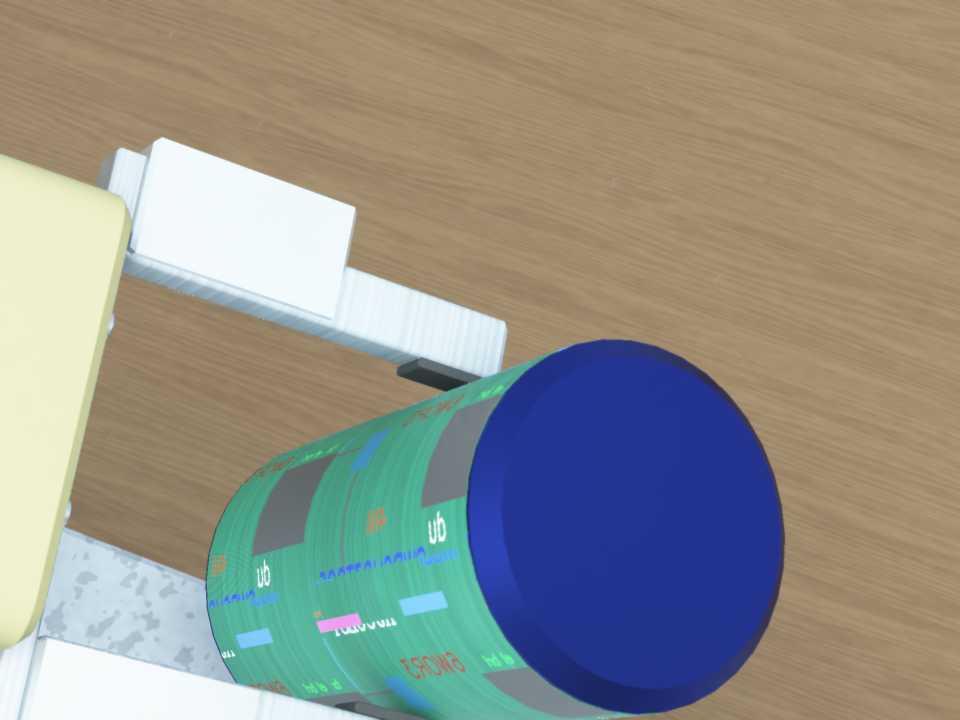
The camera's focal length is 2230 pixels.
> Estimate the true distance between the spot at (781, 114) and the spot at (518, 649).
A: 47 inches
B: 74 inches
A: 47 inches
> what depth is the can at (510, 548) at
A: 15 inches
B: 9 inches
C: 6 inches
A: 15 inches
> How far away does the spot at (781, 114) sit from the point where this was shot?
A: 109 inches
B: 60 inches
B: 60 inches
> Check: the spot at (819, 385) nearer than 88 inches to camera?
A: No
B: Yes
B: Yes
> What's the depth of the spot at (536, 348) in this frame?
A: 33 inches
B: 57 inches
B: 57 inches
> Depth estimate for the spot at (518, 649), please.
A: 15 inches
B: 10 inches
A: 15 inches
> Estimate, in the real 3D scene, the distance from the can at (510, 548) to the spot at (59, 182).
A: 4 inches
B: 2 inches
A: 4 inches
